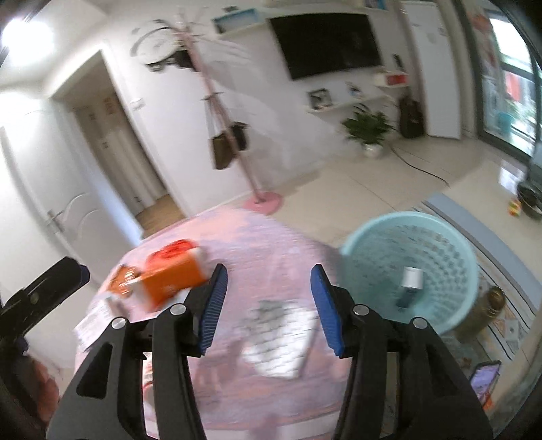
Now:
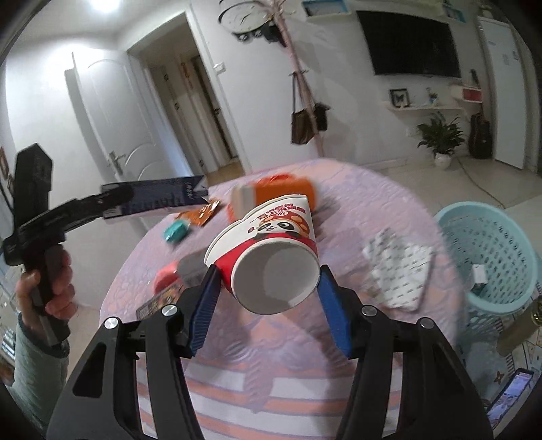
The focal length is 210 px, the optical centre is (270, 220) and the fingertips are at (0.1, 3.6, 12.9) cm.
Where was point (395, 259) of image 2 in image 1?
[274, 330]
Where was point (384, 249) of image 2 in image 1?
[262, 323]
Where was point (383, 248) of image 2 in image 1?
[261, 322]
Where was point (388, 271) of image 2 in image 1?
[266, 343]
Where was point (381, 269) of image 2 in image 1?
[258, 343]
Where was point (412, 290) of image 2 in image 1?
[291, 360]
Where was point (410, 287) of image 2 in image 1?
[289, 357]
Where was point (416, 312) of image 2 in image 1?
[296, 379]
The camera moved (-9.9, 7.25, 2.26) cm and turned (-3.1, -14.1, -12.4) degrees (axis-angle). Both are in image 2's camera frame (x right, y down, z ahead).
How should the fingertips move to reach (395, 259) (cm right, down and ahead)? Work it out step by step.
Same point in image 1: (274, 330)
Lens distortion: too large to triangulate
Depth ≈ 18.9 cm
Right of the camera ≈ 13.1 cm
Down from the camera ≈ 4.1 cm
From the fingertips = (right, down, depth) - fingertips = (13.1, 4.1, 18.9) - (0.1, 3.6, 12.9) = (13.0, 0.5, 6.0) cm
Would the fingertips close on that exact spot? no
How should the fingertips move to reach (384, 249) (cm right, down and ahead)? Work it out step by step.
Same point in image 1: (262, 323)
Lens distortion: too large to triangulate
Depth ≈ 19.2 cm
Right of the camera ≈ 11.8 cm
Down from the camera ≈ 3.1 cm
From the fingertips = (right, down, depth) - fingertips = (11.8, 3.1, 19.2) - (0.1, 3.6, 12.9) = (11.7, -0.5, 6.3) cm
Would the fingertips close on that exact spot? no
